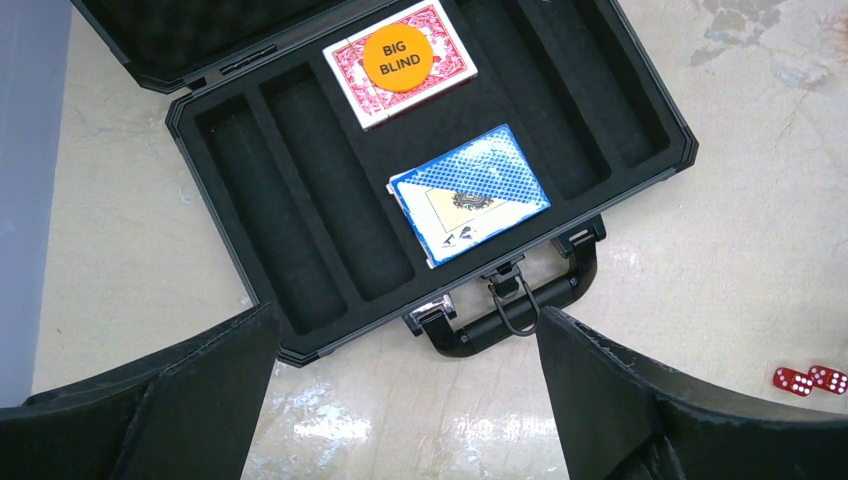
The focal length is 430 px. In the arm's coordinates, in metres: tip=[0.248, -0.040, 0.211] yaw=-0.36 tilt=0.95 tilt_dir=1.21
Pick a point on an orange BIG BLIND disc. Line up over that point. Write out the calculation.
Orange BIG BLIND disc: at (398, 50)
Spot straight below the gripper: (415, 302)
Gap right in the image: about -0.014 m
Gap up in the image: about 0.174 m
Image right, in the arm's axes = (cos(yaw), sin(yaw)) = (cos(-0.36), sin(-0.36)) = (0.936, -0.352)
Image up, in the arm's axes = (-sin(yaw), cos(yaw)) = (0.352, 0.936)
Move = gap right * image right + gap up * image up = -0.014 * (0.936, -0.352) + 0.174 * (0.352, 0.936) = (0.048, 0.168) m
Goal = tip + move = (0.248, -0.040) + (0.048, 0.168) = (0.296, 0.128) m
Distance to move = sqrt(0.048^2 + 0.168^2) = 0.175 m
Already lined up (within 0.02 m)? 0.175 >= 0.02, so no
